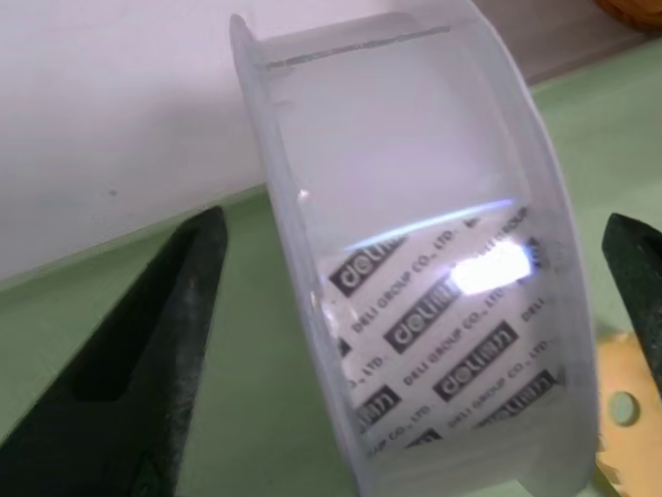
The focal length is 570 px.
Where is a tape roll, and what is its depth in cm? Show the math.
Location: (420, 200)
Edge pixels: (295, 286), (571, 215)
Apparent size = sqrt((571 - 295)^2 + (286 - 215)^2) = 285 px
Actual size ≈ 4.0 cm
Depth = focal length * actual size / apparent size = 570 * 4.0 / 285 = 8.0 cm
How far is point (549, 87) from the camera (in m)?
0.181
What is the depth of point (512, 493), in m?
0.164
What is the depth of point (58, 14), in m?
0.191
